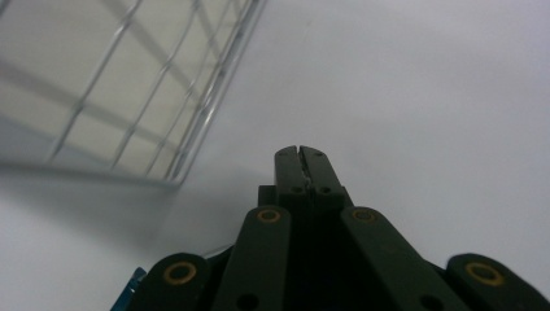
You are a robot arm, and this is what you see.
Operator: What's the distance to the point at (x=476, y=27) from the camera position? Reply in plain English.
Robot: Estimated at 172 millimeters.
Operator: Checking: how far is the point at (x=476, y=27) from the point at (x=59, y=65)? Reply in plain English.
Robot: Estimated: 256 millimeters.
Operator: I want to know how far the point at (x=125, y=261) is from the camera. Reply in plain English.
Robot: The depth is 156 millimeters.
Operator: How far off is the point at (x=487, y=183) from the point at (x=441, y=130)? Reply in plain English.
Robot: I get 38 millimeters.
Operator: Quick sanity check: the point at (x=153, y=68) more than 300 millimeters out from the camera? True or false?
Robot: false
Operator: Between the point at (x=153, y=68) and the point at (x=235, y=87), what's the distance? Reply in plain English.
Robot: Close to 51 millimeters.
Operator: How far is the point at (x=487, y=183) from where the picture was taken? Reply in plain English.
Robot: About 158 millimeters.
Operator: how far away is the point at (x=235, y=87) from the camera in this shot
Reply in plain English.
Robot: Maybe 167 millimeters.
